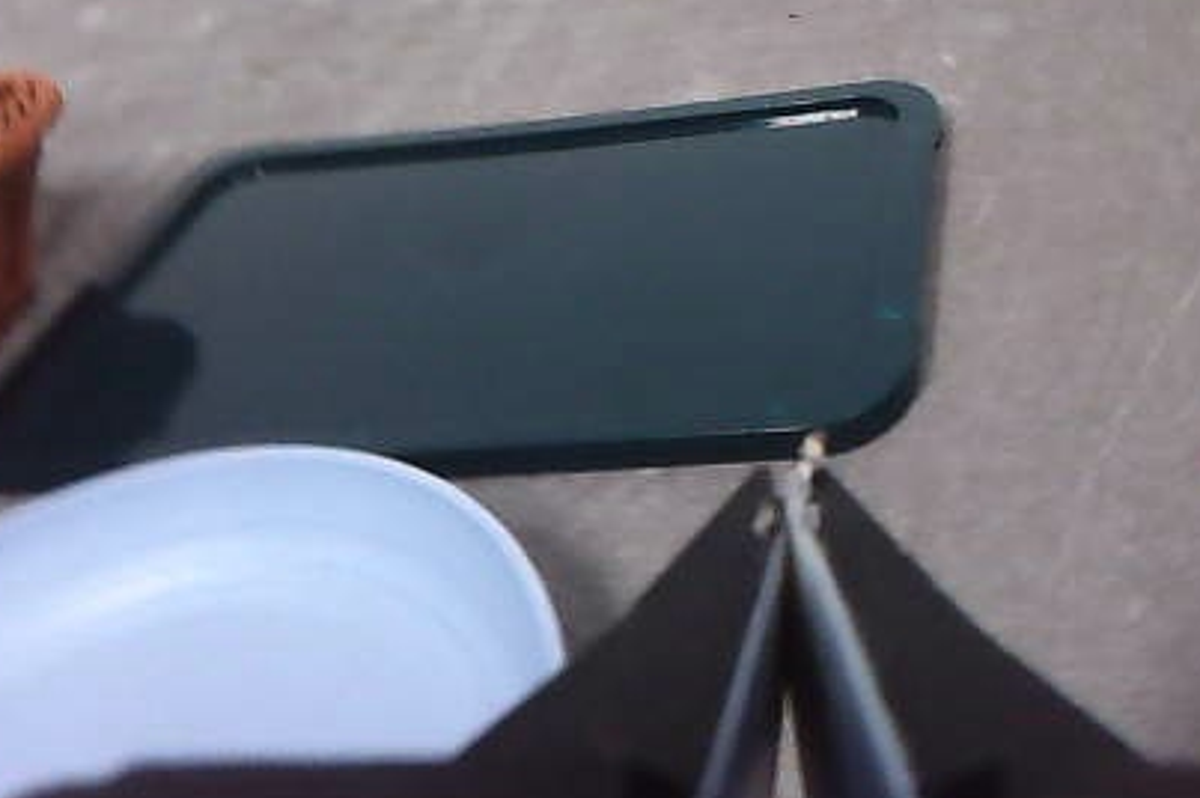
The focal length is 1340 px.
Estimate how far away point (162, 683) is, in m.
0.294
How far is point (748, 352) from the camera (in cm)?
33.4
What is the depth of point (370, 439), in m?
0.338
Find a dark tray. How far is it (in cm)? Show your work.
Location: (528, 284)
Endpoints: (15, 359), (936, 259)
Span in pixels = √((936 − 15)² + (359 − 259)²) = 926 px
Actual span ≈ 27.4 cm
Depth = focal length × actual span / span in pixels = 1340 × 27.4 / 926 = 39.7 cm
